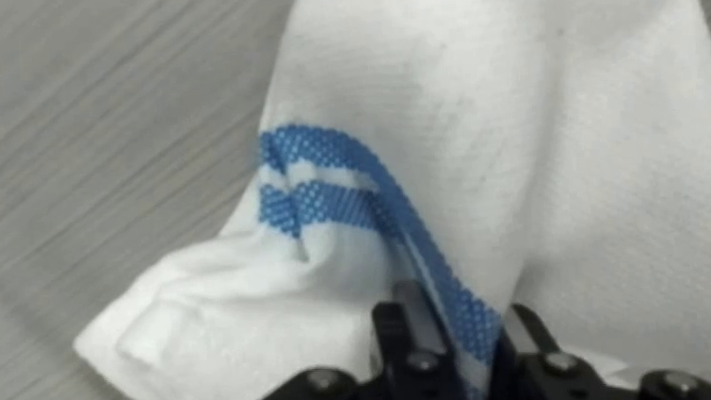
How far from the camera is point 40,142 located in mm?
173

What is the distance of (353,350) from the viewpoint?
0.167 m

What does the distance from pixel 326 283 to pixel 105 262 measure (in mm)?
61

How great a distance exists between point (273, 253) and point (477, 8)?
7.3 centimetres

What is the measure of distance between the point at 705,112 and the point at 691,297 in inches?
1.55

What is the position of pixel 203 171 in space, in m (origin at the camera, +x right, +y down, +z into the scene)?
(-0.038, -0.007, 0.172)

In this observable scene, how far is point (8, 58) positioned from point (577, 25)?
0.132 metres

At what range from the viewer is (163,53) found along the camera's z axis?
16.5cm

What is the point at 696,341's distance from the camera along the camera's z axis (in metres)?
0.157

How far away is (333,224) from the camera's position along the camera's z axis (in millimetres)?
163

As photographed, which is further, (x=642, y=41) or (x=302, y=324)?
(x=302, y=324)

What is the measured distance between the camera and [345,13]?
0.152 meters

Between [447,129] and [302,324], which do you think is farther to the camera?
[302,324]

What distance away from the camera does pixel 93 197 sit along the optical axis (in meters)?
0.176

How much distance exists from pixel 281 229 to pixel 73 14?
70mm

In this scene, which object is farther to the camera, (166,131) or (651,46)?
(166,131)

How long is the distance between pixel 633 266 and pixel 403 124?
2.35 inches

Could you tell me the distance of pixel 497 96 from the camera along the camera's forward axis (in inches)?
5.83

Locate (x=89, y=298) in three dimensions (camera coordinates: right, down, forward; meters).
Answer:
(-0.073, 0.027, 0.185)

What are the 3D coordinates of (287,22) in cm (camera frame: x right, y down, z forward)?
(-1.5, -3.9, 15.6)

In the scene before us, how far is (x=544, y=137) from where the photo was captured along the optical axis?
0.499 ft
